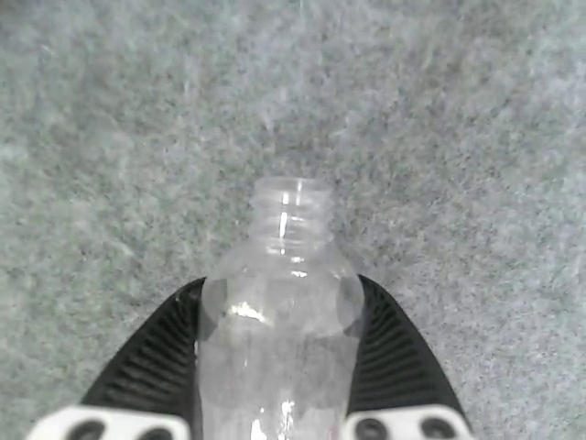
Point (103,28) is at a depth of 116 millimetres.
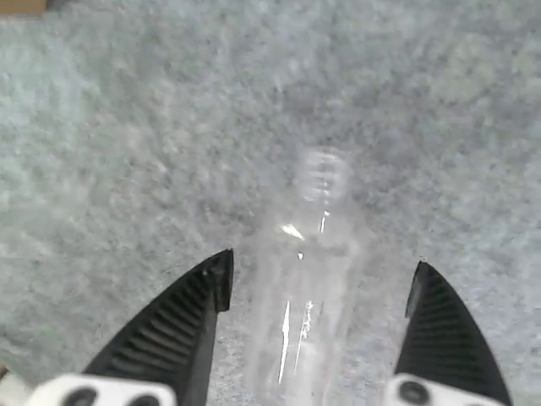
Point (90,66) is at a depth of 147 millimetres.
